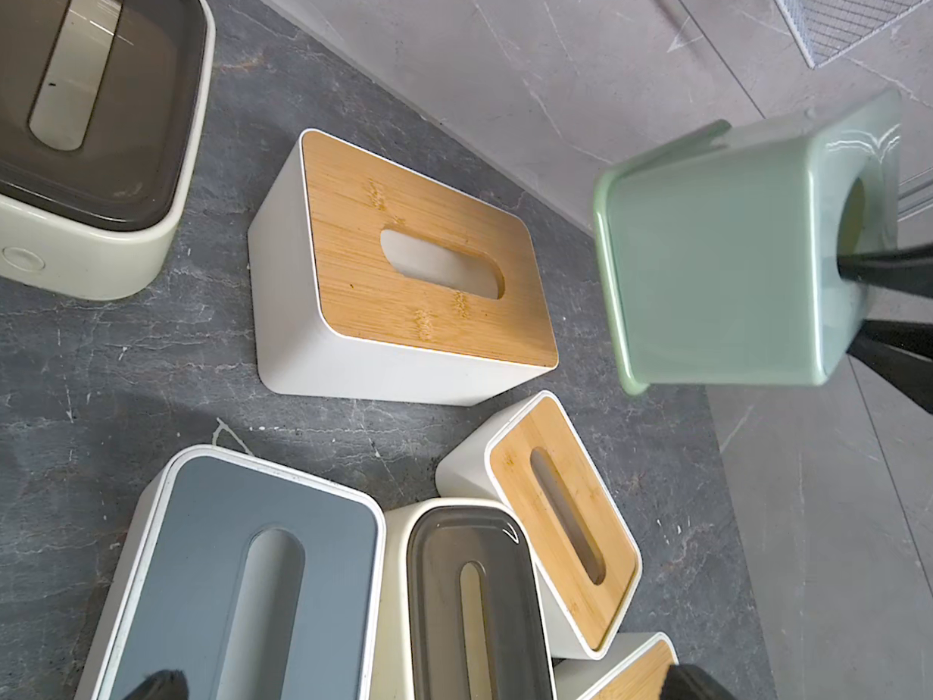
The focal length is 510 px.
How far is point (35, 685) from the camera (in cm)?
23.0
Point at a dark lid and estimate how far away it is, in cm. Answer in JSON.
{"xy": [43, 95], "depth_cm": 24.4}
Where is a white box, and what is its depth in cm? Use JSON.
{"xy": [366, 331], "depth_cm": 29.3}
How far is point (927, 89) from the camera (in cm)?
58.7
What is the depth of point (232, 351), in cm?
33.8
